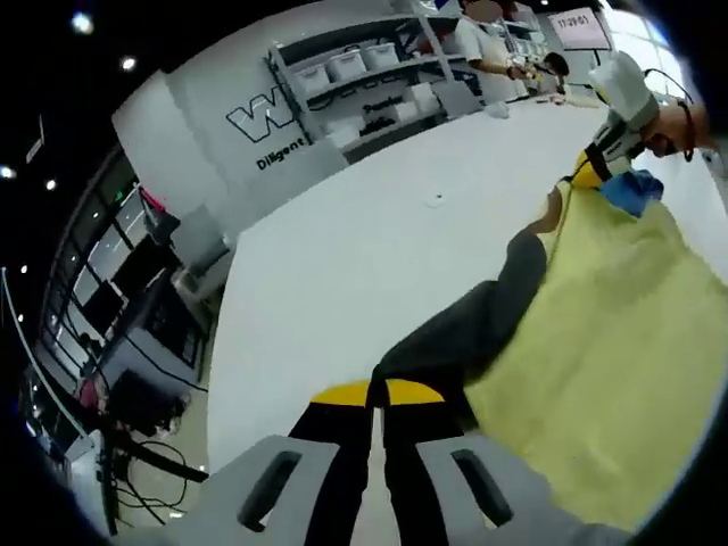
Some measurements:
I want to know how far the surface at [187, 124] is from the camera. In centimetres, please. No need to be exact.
Depth: 153 cm.

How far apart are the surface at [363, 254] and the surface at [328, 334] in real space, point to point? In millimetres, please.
Roughly 143 mm.

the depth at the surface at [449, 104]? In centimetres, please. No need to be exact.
Its depth is about 178 cm.

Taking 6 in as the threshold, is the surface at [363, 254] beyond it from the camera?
Yes

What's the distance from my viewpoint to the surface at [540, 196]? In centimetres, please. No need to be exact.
Estimated at 29 cm.

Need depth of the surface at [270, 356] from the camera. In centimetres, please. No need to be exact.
I'd estimate 28 cm.

